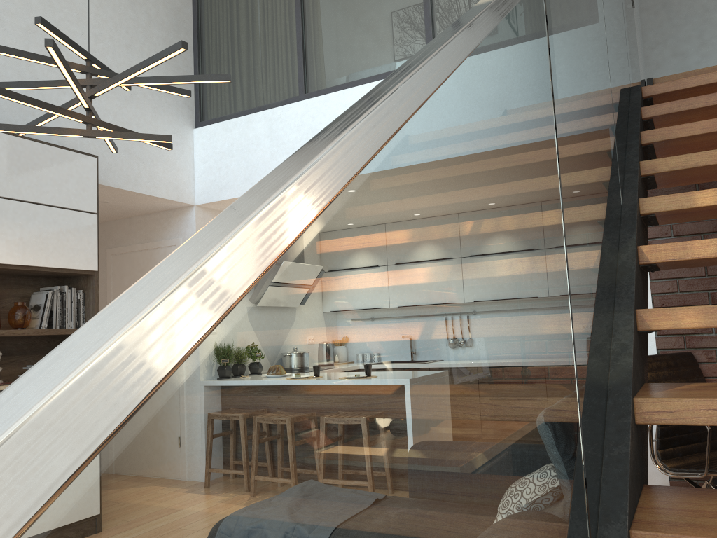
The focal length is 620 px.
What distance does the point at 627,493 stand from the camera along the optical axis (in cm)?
101

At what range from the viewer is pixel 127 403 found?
0.19 metres

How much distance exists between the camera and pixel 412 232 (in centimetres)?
42

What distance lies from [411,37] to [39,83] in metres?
3.01

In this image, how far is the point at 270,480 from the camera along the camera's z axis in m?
0.26

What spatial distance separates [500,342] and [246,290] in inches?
15.3

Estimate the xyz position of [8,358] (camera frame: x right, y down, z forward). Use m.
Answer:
(-2.20, 0.56, 3.90)

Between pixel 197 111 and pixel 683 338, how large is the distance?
4315 mm

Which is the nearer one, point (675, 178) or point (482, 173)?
point (482, 173)

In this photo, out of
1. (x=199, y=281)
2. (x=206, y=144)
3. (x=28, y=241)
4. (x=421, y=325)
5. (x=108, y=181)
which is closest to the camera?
(x=199, y=281)

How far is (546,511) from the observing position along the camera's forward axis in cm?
69

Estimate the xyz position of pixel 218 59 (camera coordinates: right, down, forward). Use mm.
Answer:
(-1258, -1882, 5590)

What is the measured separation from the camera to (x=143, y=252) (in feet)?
19.1

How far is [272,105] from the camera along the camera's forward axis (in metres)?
5.23

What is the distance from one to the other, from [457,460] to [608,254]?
1.14 metres

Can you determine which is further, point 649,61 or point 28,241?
point 649,61

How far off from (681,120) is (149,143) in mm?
2282

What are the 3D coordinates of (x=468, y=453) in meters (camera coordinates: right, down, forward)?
(0.09, 0.14, 0.48)

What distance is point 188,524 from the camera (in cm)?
22

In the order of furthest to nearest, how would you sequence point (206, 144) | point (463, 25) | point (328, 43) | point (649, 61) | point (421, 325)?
point (649, 61) > point (206, 144) > point (328, 43) > point (463, 25) > point (421, 325)

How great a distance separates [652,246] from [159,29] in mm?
4886

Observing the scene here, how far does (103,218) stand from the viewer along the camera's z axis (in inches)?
232

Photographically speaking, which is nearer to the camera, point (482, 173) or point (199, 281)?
point (199, 281)
